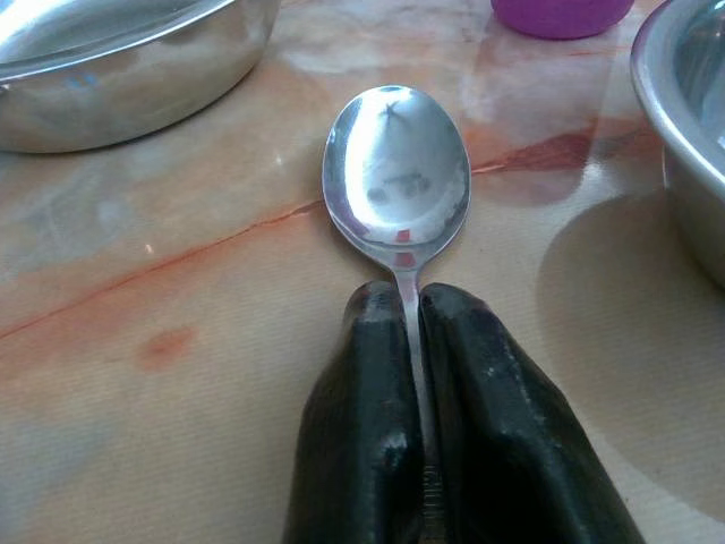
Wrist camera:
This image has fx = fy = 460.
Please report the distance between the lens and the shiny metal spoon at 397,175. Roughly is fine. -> 13 cm, roughly.
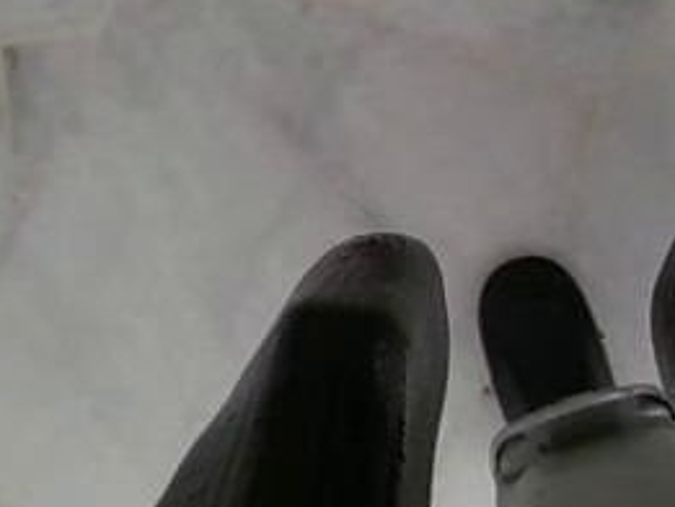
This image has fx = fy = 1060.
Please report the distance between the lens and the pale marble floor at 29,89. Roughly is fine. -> 72 cm, roughly.
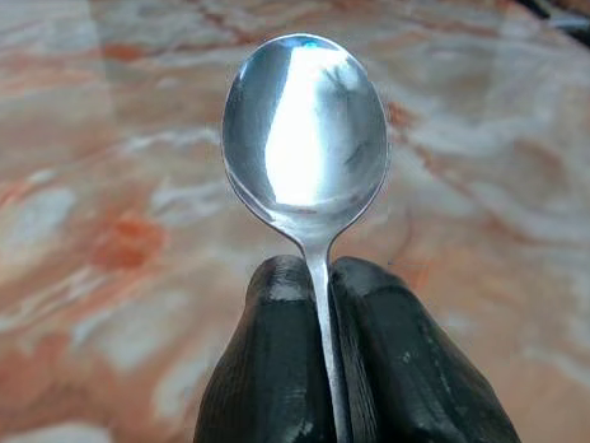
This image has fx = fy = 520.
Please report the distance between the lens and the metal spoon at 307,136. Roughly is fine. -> 12 cm, roughly.
